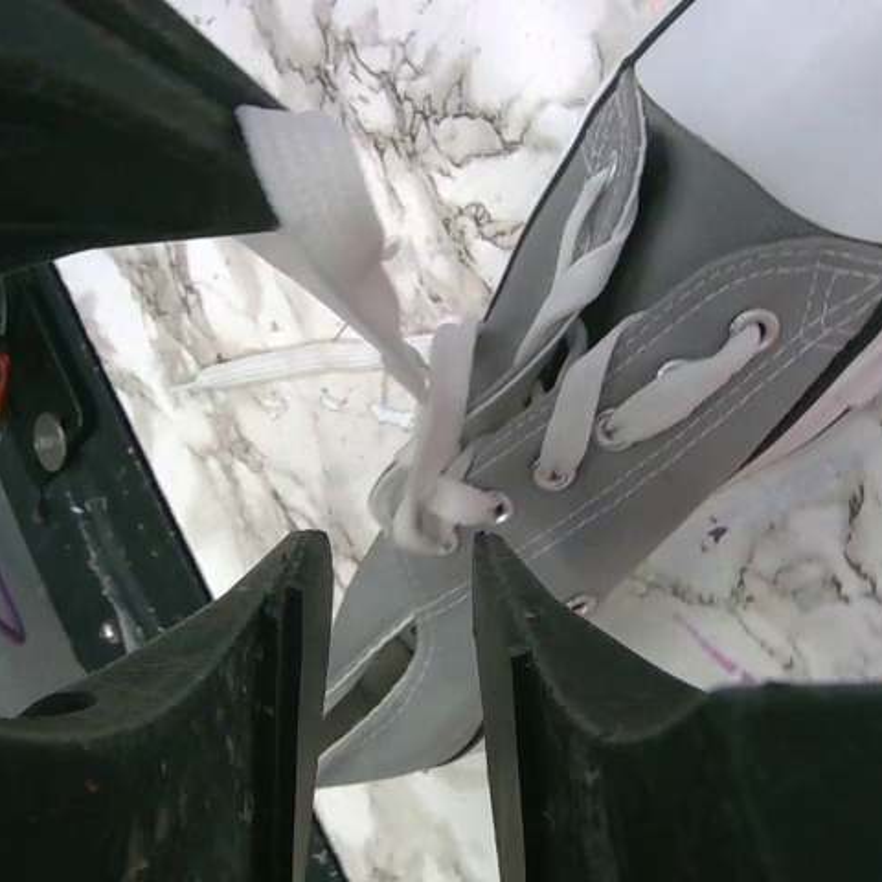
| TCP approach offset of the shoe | 1.9 inches. |
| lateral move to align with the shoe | Right: 2.8 inches. |
